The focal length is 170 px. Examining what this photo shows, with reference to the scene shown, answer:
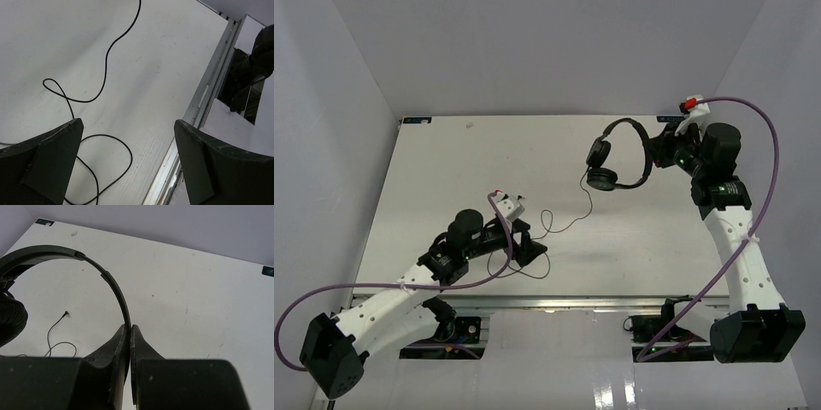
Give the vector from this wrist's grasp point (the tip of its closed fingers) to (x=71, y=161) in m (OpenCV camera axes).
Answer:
(-0.042, 0.026, -0.023)

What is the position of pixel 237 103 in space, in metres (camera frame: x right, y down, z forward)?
(0.250, -0.002, 0.404)

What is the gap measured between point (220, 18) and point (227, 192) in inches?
24.68

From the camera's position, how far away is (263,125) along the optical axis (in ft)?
1.336

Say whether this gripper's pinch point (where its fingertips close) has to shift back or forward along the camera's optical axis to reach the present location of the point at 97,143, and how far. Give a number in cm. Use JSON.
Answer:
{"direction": "forward", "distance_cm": 15.4}

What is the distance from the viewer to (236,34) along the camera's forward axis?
0.536 meters

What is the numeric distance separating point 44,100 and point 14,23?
0.203m

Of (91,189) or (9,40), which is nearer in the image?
(91,189)

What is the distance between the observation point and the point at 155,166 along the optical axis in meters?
0.309

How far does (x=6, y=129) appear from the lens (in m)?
0.279

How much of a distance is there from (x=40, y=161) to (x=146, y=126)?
0.858 feet

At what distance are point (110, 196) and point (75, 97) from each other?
0.189 meters

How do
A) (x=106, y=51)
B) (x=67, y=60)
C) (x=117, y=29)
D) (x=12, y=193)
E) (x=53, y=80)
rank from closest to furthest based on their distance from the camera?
(x=12, y=193) < (x=53, y=80) < (x=67, y=60) < (x=106, y=51) < (x=117, y=29)

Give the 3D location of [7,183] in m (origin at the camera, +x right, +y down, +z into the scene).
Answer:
(-0.049, 0.031, 0.065)

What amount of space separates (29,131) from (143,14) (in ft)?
1.334

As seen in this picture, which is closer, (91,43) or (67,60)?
(67,60)

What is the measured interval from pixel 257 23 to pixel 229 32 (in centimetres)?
12.9

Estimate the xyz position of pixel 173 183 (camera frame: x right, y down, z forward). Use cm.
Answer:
(7.2, 14.5, 30.2)

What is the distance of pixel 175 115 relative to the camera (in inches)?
14.25

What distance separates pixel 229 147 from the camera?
85 millimetres

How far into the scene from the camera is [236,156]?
2.58 inches

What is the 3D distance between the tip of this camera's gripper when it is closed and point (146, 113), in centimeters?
20.2

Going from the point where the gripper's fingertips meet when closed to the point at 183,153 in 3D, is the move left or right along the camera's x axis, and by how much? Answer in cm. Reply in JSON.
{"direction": "right", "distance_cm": 4.2}

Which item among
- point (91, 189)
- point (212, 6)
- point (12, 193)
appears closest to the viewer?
point (12, 193)

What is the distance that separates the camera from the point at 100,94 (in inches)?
13.52

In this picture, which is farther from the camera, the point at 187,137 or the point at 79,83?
the point at 79,83

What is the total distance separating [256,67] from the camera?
14.35 inches
